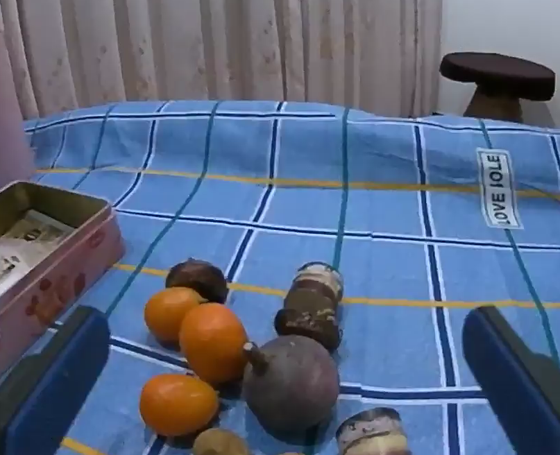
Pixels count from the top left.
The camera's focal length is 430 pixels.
Along the camera's viewing axis, the surface at (x=402, y=47) is 209.6 centimeters out.
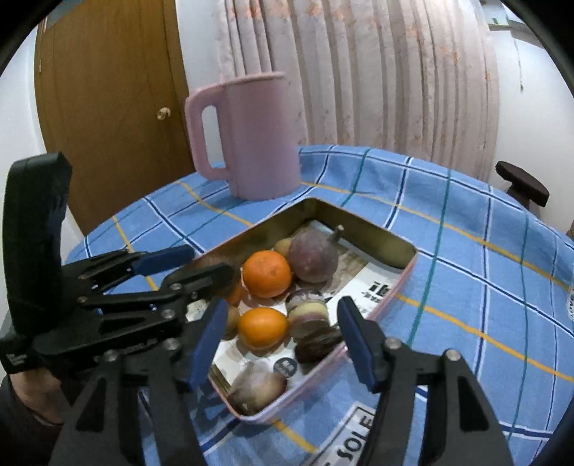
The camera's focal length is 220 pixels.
Along the camera's viewing axis, the surface at (x=320, y=99) is 83.9 centimeters out.
